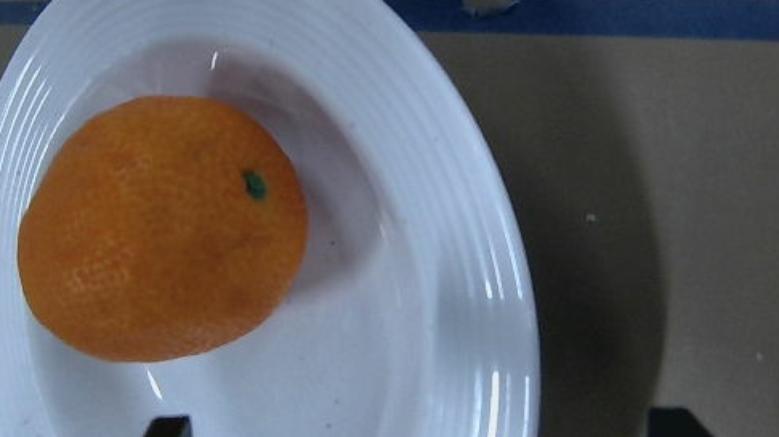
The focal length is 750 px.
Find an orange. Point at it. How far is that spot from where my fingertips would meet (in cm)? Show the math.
Where the fingertips would meet: at (415, 428), depth ≈ 16.0 cm
Orange: at (162, 231), depth ≈ 17.4 cm
Ahead = object depth - fingertip depth = 17.4 - 16.0 = 1.4 cm
Right of the fingertips ≈ -5.8 cm
Down from the fingertips ≈ -4.1 cm
Total distance = sqrt(ahead^2 + right^2 + down^2) = sqrt(1.4^2 + (-5.8)^2 + (-4.1)^2) = 7.2 cm
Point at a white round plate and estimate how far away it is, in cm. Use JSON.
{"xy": [374, 416], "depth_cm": 20.5}
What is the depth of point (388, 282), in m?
0.199
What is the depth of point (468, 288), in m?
0.165
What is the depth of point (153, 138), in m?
0.183
